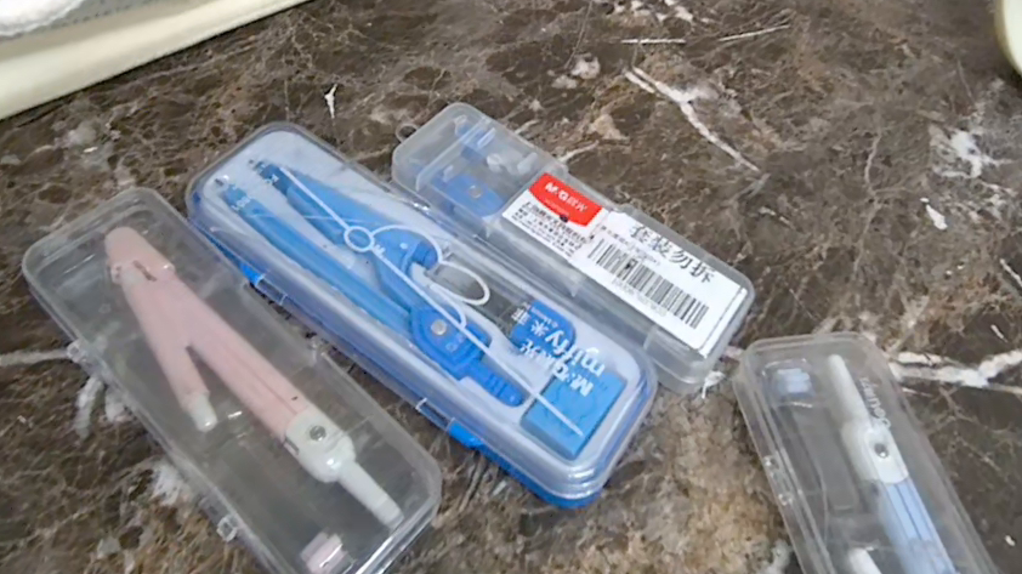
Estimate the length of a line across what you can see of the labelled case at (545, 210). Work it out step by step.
True span ≈ 12.4 cm
Edges: (427, 122), (726, 347)
Apparent span = √((726 - 427)² + (347 - 122)²) = 374 px
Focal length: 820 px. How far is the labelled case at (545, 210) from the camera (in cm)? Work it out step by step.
Distance = focal length · true span / apparent span = 820 · 12.4 / 374 = 27.2 cm
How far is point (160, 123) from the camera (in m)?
0.306
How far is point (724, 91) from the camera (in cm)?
34.9
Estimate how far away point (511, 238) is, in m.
0.263
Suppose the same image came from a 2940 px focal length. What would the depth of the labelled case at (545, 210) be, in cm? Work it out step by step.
Distance = focal length · true span / apparent span = 2940 · 12.4 / 374 = 97.5 cm
